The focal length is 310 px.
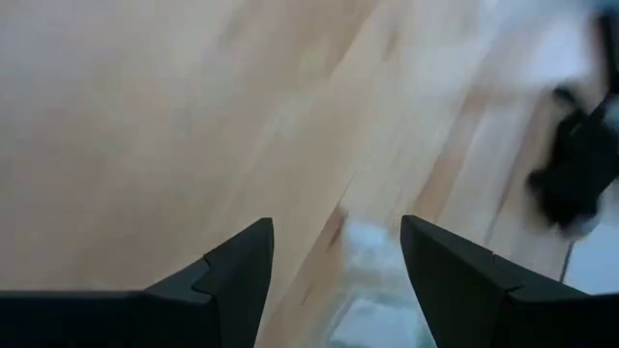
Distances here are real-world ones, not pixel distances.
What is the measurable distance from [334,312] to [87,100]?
0.14 metres

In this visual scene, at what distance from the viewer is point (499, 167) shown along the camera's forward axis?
281 millimetres

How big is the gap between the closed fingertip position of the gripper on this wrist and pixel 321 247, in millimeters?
48

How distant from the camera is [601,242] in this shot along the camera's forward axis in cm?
46.8

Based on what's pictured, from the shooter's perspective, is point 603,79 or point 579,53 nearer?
point 579,53

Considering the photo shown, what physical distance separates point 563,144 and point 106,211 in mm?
421

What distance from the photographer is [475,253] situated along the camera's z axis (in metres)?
0.07

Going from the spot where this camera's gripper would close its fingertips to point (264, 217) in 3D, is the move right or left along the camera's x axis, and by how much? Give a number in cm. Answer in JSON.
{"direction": "left", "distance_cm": 3.0}

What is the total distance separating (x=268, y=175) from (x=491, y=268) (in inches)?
3.53

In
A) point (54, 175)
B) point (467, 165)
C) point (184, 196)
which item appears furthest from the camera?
point (467, 165)

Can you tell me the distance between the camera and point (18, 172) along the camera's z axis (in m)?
0.08

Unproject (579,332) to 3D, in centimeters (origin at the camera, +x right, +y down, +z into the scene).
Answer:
(3.8, 2.2, 4.4)

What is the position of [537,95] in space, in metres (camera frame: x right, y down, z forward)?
(0.242, -0.088, 0.332)

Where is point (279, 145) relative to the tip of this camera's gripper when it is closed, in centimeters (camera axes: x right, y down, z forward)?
(-2.4, -3.3, 2.6)

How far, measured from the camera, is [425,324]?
0.22m

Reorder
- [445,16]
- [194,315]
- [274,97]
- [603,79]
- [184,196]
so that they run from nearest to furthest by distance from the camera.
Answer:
[194,315] → [184,196] → [274,97] → [445,16] → [603,79]

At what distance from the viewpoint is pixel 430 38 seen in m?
0.20

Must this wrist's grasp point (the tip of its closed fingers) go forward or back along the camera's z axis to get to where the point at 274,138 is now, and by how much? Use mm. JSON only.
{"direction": "forward", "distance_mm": 24}

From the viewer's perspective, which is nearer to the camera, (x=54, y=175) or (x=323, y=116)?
(x=54, y=175)

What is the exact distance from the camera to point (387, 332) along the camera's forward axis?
0.19 metres

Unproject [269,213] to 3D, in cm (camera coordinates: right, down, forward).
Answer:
(-1.8, 1.6, 13.4)

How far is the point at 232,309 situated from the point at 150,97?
0.08 m

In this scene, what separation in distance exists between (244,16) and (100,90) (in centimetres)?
5.9

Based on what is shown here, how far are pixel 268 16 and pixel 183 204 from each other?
0.08m

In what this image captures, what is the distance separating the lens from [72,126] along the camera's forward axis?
0.09 metres

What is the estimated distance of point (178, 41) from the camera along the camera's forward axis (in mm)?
107

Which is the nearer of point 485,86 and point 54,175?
point 54,175
